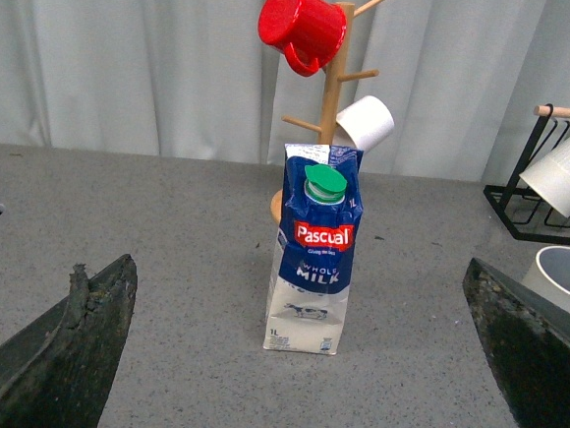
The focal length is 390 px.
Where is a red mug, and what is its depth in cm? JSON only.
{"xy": [302, 25], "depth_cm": 39.6}
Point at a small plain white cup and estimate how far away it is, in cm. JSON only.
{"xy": [559, 290], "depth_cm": 35.5}
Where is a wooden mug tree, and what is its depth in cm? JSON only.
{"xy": [336, 78], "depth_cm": 47.2}
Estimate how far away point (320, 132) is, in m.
0.515
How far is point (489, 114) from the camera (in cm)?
64.7
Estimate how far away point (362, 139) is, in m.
0.508
